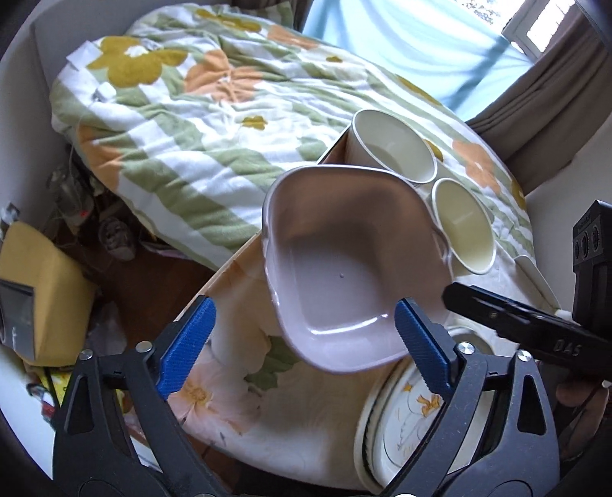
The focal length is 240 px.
depth reading for the point at [384, 302] ... 20 cm
the point at [122, 277] camera distance ... 72 cm
the point at [398, 199] depth from viewpoint ... 20 cm
range the point at [305, 298] to the point at [342, 397] ... 9 cm
the point at [288, 231] distance from lens ... 20 cm
the point at [342, 397] distance to camera ... 16 cm
lens-to-point at [305, 298] distance ... 19 cm
the point at [379, 401] z-depth ... 13 cm
